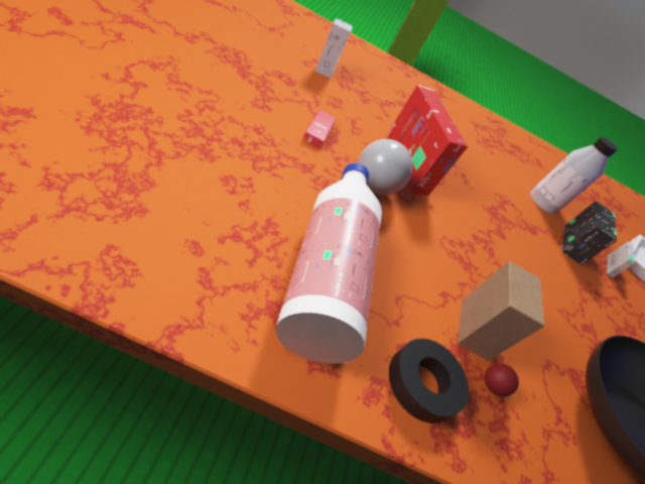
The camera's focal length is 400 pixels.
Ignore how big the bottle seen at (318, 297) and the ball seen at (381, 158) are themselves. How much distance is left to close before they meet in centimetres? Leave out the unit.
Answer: 1.0
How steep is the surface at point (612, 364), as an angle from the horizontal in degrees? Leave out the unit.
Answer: 38
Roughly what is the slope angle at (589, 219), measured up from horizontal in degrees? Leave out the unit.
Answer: 90
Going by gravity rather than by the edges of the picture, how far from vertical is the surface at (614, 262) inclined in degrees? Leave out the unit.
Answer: 0
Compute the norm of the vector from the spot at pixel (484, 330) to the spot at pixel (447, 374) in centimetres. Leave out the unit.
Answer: 5.9
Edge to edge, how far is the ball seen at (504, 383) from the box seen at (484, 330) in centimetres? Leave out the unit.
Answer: 1.1
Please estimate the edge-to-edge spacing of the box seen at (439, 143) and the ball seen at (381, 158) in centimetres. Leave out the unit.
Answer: 2.8
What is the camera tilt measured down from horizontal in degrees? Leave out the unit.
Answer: 44
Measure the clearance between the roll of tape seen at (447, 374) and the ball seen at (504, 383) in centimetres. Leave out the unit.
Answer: 3.0
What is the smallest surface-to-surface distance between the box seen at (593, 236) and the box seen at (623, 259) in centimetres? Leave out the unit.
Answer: 4.4
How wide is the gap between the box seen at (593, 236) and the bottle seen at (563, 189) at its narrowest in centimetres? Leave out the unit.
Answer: 2.5
